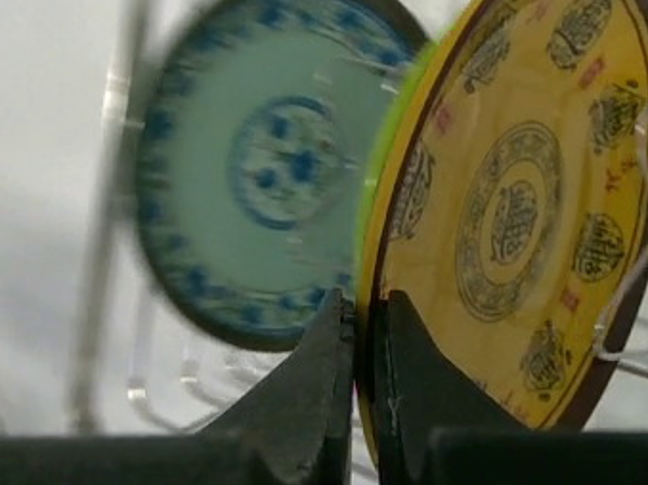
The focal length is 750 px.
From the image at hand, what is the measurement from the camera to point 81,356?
48.1 centimetres

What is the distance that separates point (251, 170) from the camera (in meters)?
0.28

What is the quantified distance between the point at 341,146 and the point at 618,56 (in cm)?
13.1

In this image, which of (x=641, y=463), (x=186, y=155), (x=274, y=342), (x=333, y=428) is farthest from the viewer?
(x=274, y=342)

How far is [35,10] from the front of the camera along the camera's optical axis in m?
0.49

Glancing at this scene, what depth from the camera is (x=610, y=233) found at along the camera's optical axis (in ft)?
0.71

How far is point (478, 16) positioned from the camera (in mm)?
149

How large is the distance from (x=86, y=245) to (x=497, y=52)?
14.23 inches

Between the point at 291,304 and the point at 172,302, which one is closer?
the point at 172,302

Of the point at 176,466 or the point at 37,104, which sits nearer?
the point at 176,466

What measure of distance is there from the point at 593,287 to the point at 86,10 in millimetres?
373

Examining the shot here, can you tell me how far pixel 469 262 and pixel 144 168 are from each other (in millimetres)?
124

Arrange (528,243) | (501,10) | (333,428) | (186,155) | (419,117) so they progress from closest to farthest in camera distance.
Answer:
(333,428)
(419,117)
(501,10)
(528,243)
(186,155)

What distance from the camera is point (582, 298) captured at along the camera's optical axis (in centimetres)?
21.3

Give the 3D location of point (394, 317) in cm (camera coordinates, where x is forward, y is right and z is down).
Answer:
(12.6, 1.2, 1.2)

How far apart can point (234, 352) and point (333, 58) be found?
7.31 inches

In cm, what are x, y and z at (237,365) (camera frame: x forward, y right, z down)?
(41.1, -4.5, 6.5)

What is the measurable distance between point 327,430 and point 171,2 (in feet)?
1.28

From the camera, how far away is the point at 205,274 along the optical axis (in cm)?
27.9

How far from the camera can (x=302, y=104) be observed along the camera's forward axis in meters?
0.29

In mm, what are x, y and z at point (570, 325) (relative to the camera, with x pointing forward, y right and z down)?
(212, 70, 24)

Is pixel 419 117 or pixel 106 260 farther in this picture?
pixel 106 260

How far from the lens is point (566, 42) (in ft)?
0.60
